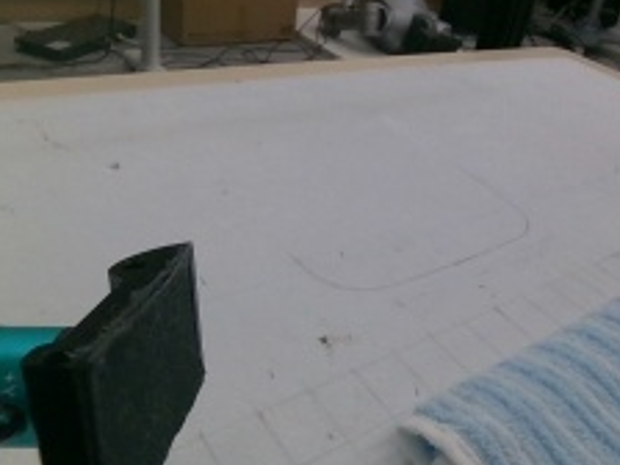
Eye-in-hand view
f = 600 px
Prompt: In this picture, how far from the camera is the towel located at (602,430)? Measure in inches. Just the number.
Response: 8.1

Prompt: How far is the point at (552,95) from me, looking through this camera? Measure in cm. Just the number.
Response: 52.4

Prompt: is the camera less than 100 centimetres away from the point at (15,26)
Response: No

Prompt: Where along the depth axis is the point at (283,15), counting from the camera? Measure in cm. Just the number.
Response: 252.7

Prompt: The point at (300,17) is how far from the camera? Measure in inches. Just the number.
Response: 108.4

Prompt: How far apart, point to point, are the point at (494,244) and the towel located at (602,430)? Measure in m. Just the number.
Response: 0.117

